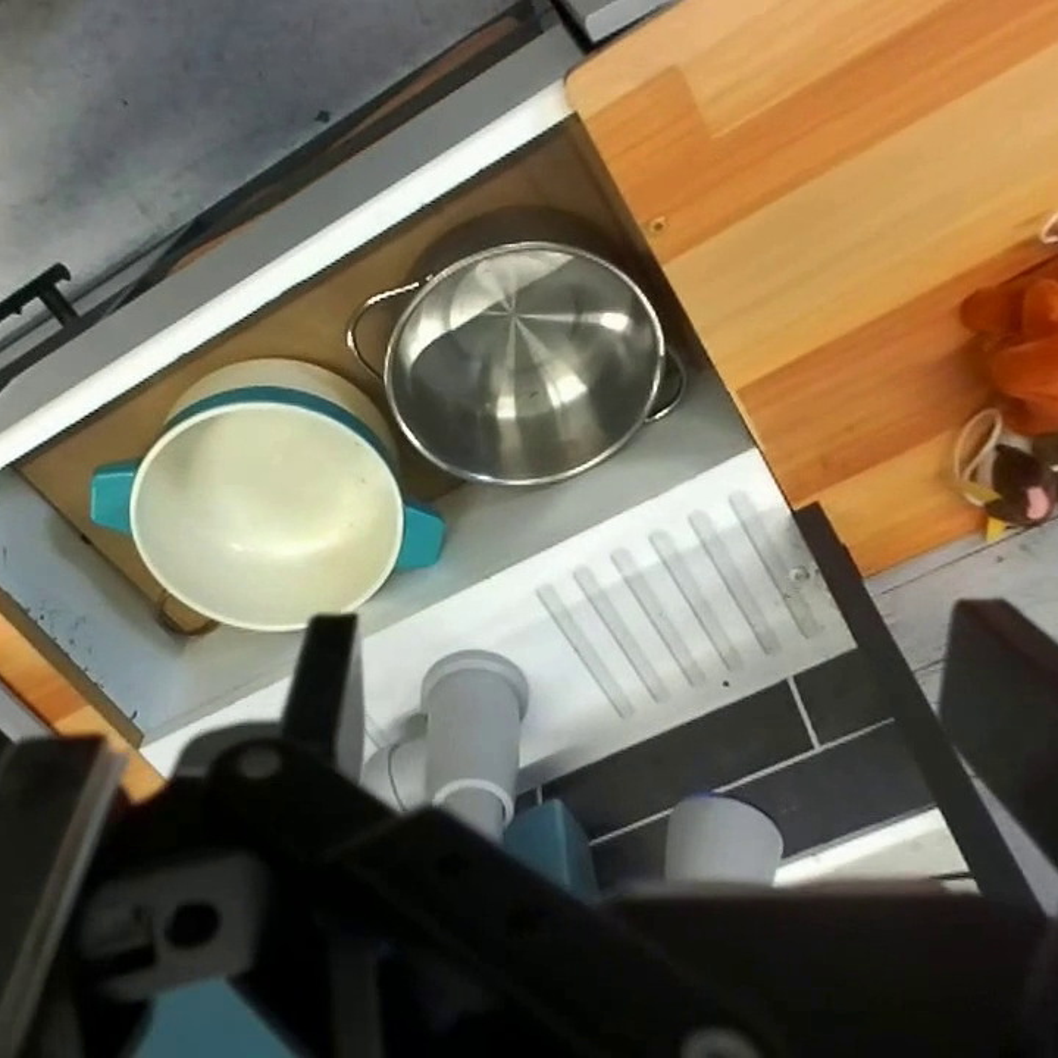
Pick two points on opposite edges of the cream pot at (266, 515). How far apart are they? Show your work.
Actual size ≈ 13.3 cm
Edges: (145, 566), (390, 434)
Apparent size = √((390 − 145)² + (566 − 434)²) = 278 px
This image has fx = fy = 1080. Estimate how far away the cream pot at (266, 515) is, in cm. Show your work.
Distance = focal length × actual size ÷ apparent size = 1080 × 13.3 ÷ 278 = 51.7 cm
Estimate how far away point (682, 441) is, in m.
0.48
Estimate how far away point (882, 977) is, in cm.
8.3
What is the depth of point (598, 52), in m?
0.37
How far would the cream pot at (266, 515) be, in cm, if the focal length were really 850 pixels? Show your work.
Distance = focal length × actual size ÷ apparent size = 850 × 13.3 ÷ 278 = 40.7 cm
